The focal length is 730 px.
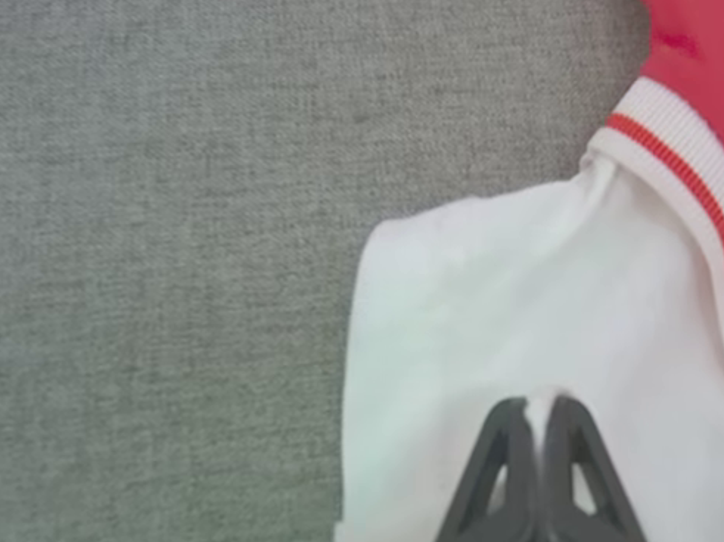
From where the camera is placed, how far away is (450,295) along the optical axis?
0.406 feet

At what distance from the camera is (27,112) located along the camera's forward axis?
15.7cm

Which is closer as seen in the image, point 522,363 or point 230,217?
point 522,363

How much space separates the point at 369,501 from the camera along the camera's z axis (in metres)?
0.120

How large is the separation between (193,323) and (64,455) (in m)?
0.029

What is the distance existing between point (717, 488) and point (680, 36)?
8.8 cm

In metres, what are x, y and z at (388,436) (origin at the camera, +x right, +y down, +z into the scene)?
(0.004, 0.027, 0.120)

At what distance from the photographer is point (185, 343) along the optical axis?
5.37 inches

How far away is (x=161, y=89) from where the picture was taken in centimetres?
15.6

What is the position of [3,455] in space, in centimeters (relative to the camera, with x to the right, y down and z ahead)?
(-5.7, 3.1, 13.4)

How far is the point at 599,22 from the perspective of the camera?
0.492 feet

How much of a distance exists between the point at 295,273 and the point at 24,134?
0.193 ft

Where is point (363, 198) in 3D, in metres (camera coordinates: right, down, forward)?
(0.001, -0.014, 0.142)

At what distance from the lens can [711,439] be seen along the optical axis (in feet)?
0.366

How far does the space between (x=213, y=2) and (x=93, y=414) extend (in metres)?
0.086

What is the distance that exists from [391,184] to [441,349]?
3.7 cm

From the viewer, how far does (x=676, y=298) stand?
0.119 meters

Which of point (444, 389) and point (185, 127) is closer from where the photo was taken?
point (444, 389)

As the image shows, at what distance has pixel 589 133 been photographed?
14.1 cm

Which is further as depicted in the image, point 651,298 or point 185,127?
point 185,127
